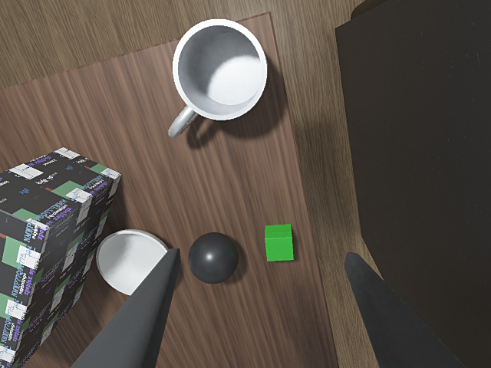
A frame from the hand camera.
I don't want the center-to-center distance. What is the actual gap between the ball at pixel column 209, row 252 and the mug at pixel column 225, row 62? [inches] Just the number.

4.5

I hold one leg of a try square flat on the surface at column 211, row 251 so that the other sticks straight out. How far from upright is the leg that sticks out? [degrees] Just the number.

49

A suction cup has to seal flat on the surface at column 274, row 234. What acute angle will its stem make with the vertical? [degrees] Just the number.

88

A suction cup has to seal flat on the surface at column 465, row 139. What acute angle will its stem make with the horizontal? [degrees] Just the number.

0

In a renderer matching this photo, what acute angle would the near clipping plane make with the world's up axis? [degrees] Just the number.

68

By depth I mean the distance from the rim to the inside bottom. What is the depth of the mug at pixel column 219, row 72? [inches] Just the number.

2.5

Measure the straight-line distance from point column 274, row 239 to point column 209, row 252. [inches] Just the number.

2.8

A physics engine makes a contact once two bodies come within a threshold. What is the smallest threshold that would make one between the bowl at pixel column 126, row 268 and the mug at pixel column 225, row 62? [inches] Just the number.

4.8

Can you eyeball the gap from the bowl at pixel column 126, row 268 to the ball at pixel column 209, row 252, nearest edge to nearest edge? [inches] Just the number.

0.8

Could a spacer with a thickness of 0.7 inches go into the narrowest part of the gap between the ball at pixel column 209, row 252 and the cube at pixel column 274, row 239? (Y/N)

Y

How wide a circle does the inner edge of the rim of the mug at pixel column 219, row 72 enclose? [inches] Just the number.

2.6

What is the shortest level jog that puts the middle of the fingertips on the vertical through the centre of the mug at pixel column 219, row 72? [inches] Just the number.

3.1

